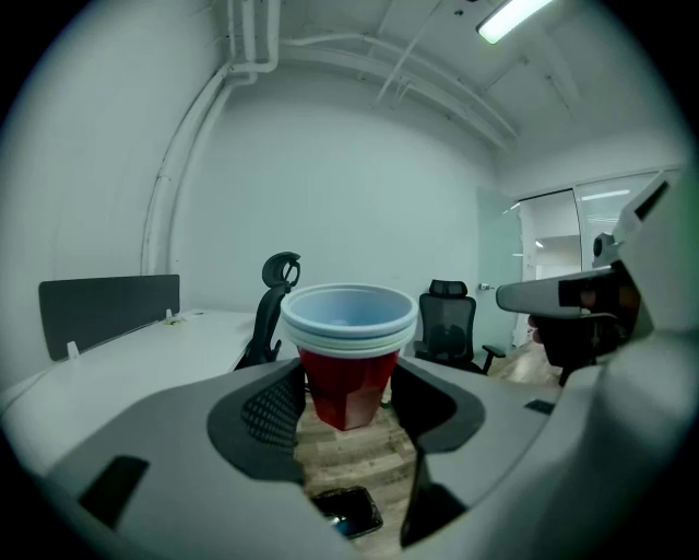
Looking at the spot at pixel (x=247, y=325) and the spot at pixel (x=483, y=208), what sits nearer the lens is the spot at pixel (x=247, y=325).
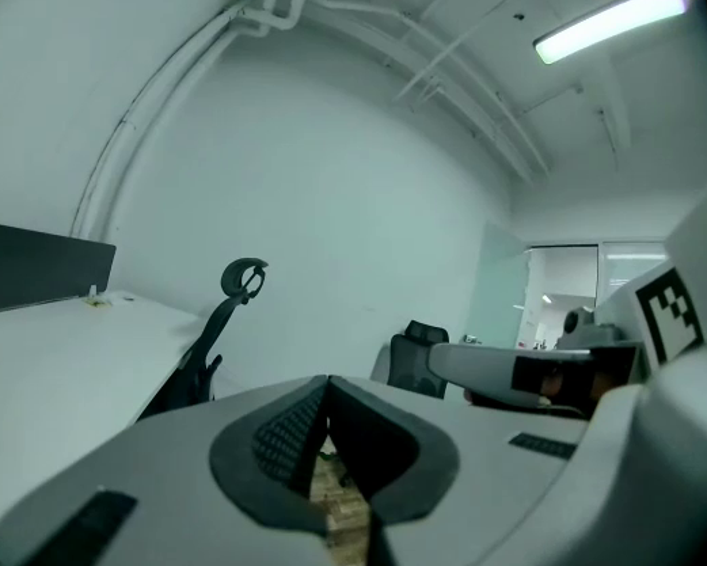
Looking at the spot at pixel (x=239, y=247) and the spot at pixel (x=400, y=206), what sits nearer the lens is the spot at pixel (x=239, y=247).
